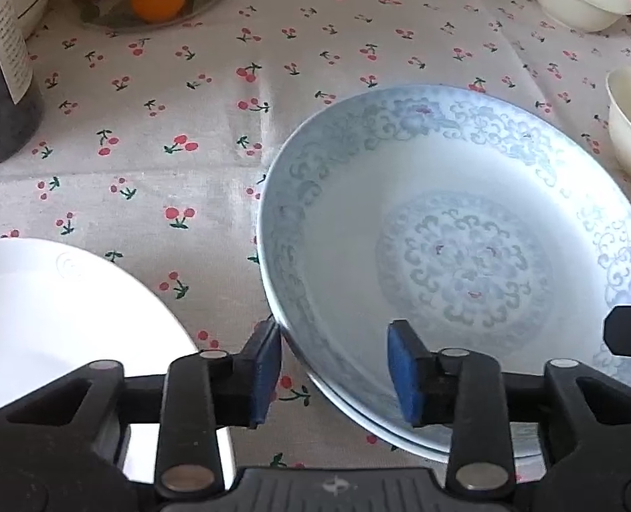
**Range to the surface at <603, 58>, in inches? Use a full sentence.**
In camera coordinates, the surface at <603, 58> has a depth of 14.2 inches.

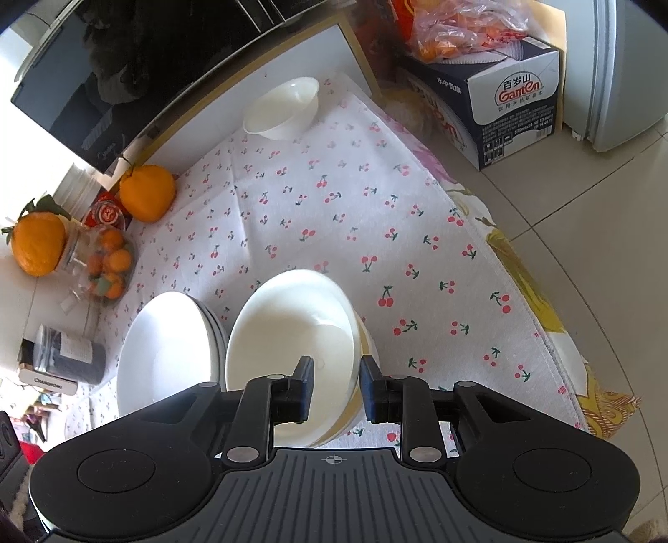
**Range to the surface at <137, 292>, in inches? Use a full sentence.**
In camera coordinates, the surface at <137, 292> has a depth of 15.5 inches.

